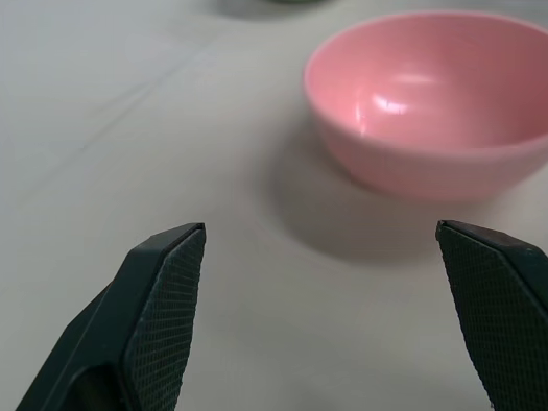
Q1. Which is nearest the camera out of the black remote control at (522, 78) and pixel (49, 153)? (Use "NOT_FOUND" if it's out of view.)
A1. NOT_FOUND

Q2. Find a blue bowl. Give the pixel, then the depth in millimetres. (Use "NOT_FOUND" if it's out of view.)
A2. NOT_FOUND

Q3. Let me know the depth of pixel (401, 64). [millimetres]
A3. Roughly 249 millimeters.

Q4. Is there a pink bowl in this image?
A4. Yes.

